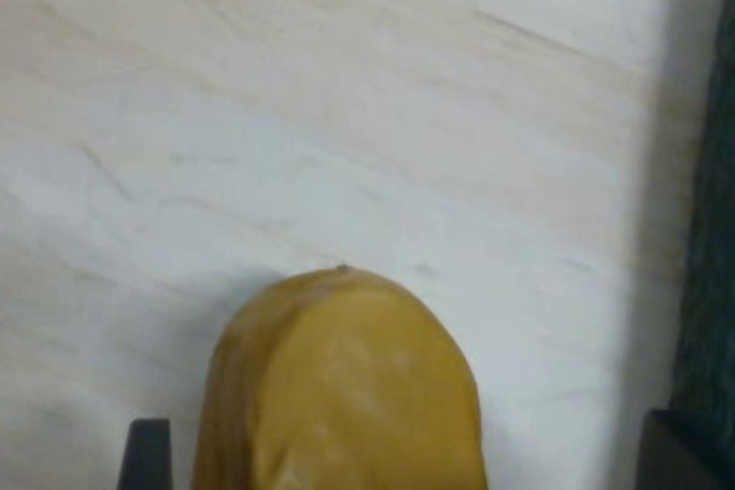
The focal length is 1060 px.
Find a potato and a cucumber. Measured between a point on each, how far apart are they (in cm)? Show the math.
Potato: pixel (347, 438), depth: about 18.4 cm
Cucumber: pixel (732, 203), depth: about 23.4 cm
Gap in the image plane: about 10.1 cm
Depth gap = 23.4 - 18.4 = 5.0 cm
Straight-line distance = sqrt(gap in the image plane^2 + depth gap^2) = sqrt(10.1^2 + 5.0^2) = 11.3 cm
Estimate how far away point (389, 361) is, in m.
0.190
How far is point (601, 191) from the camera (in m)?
0.256
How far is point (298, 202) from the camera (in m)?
0.246
